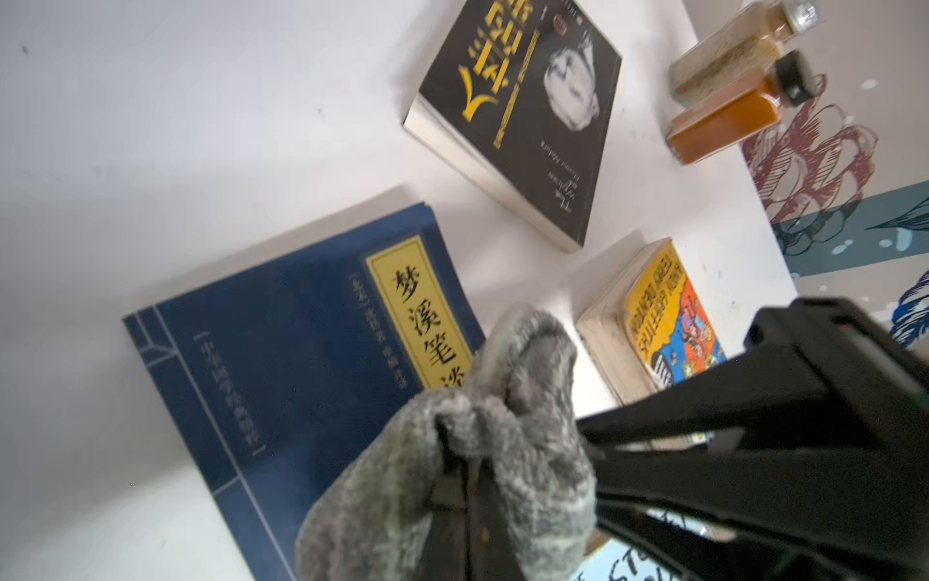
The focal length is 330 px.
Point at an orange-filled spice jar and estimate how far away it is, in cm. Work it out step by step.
Position in the image: (743, 107)
Opposite edges: (728, 84), (752, 135)
Size in pixels = sqrt((752 - 728)^2 + (135 - 84)^2) = 56 px
Physical size: about 5.0 cm
Distance from the camera = focal length * physical size / size in pixels = 330 * 5.0 / 56 = 29.5 cm
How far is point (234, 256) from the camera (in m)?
0.142
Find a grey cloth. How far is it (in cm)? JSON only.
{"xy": [508, 416], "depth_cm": 8.5}
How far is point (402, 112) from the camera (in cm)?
19.9
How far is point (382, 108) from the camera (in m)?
0.192
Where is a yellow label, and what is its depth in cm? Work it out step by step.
Position in the image: (401, 267)
Opposite edges: (397, 328), (448, 306)
Size in pixels = sqrt((448 - 397)^2 + (328 - 306)^2) = 56 px
Physical size: about 2.9 cm
Distance from the camera = focal length * physical size / size in pixels = 330 * 2.9 / 56 = 17.1 cm
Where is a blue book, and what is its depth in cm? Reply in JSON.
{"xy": [288, 356], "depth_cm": 13.7}
